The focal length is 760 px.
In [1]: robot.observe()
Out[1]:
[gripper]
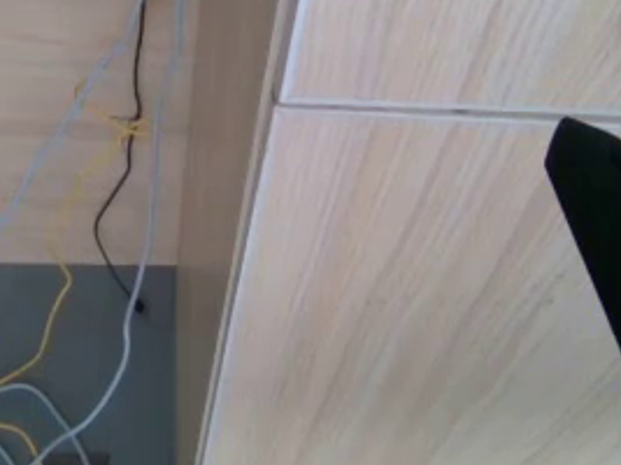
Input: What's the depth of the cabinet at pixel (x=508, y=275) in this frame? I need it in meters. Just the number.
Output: 0.516
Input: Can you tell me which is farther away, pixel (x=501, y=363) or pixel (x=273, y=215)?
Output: pixel (x=501, y=363)
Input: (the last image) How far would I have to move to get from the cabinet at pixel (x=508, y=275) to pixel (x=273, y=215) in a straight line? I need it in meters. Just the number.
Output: 0.168
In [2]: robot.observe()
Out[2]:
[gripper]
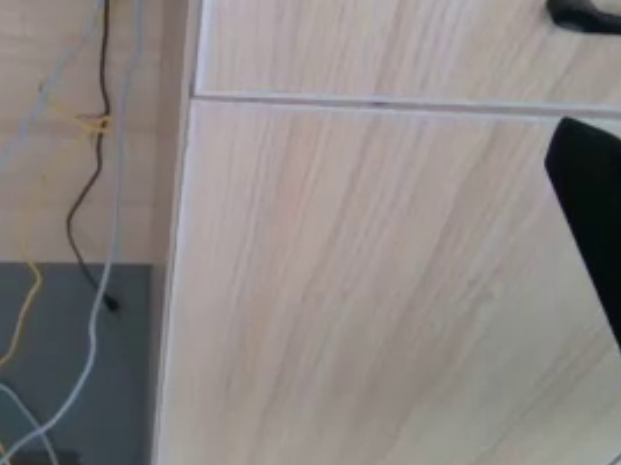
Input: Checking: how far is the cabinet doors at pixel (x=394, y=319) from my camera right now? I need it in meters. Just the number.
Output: 0.549
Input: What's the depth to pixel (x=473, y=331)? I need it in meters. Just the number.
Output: 0.573
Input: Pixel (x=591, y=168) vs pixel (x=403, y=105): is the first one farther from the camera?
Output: No
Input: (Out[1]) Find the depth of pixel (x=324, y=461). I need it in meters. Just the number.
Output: 0.725
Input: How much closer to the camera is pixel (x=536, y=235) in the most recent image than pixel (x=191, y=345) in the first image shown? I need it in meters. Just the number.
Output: 0.259
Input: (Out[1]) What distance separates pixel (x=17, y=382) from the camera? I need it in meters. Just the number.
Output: 1.093
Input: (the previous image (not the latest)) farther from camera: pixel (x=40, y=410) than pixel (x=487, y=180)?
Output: Yes
